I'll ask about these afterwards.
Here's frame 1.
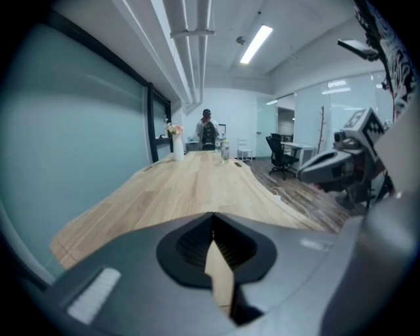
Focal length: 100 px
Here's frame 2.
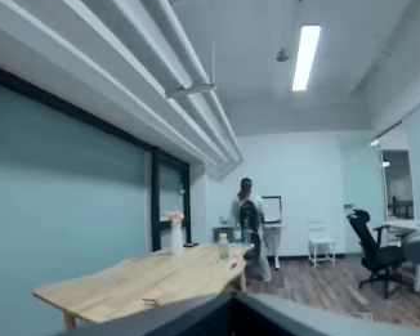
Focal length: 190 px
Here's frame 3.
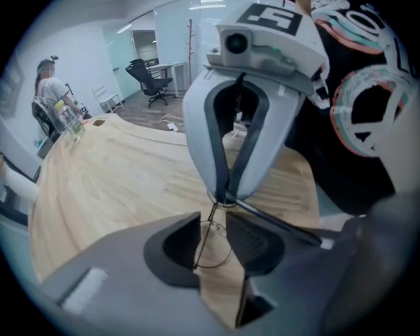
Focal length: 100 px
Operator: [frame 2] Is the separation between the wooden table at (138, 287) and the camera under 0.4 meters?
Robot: no
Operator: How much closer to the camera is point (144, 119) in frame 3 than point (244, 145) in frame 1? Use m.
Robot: 1.88
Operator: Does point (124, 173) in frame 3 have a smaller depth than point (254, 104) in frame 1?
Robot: yes
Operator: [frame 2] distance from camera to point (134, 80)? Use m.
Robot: 1.38
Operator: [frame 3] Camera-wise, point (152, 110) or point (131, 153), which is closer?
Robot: point (131, 153)
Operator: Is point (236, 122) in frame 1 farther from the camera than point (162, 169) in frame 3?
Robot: yes
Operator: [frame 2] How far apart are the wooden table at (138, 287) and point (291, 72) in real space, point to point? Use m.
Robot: 3.66
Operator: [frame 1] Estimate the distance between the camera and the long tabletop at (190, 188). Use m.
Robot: 0.42
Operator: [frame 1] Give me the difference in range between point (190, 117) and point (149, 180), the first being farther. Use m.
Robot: 2.55
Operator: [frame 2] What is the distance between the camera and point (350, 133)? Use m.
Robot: 3.41
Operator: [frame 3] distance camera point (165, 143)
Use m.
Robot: 0.20
